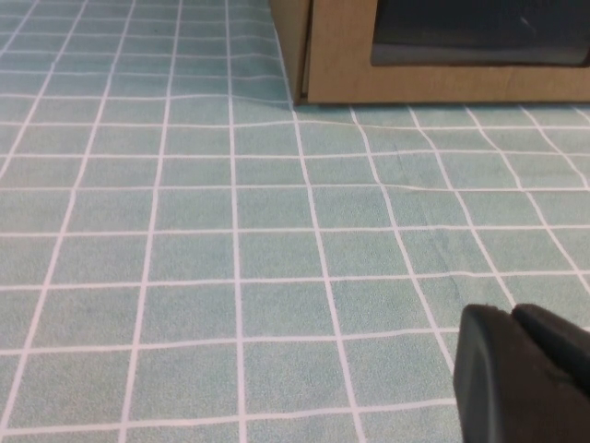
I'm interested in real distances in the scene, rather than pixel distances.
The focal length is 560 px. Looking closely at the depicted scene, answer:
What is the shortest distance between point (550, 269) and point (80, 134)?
0.305 m

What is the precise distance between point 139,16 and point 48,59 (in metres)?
0.116

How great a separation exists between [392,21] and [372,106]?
6.7cm

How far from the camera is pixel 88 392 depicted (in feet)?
0.766

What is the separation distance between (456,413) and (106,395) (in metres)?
0.147

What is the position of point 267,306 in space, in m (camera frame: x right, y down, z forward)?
(-0.011, 0.039, 0.275)

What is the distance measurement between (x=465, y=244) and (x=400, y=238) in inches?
1.46

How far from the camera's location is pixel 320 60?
1.312 feet

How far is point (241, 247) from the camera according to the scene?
1.003ft

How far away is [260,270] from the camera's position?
293 millimetres

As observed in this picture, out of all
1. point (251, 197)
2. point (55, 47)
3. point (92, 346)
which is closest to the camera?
point (92, 346)

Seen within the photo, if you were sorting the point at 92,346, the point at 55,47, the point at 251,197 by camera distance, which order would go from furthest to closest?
the point at 55,47, the point at 251,197, the point at 92,346

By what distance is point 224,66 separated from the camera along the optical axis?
0.469 metres

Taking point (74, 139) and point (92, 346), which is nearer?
point (92, 346)

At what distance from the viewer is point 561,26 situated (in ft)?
1.357

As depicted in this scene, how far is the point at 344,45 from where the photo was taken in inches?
15.57

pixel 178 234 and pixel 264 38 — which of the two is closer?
pixel 178 234

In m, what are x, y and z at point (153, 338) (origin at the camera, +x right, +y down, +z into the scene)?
(-0.062, 0.050, 0.256)

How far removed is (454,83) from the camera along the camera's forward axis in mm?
426

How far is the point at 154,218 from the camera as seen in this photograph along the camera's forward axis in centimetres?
31.9

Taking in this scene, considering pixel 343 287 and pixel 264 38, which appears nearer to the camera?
pixel 343 287

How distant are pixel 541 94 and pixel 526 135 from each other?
0.049 meters

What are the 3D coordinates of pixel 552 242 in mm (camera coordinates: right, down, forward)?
(154, 8, 329)
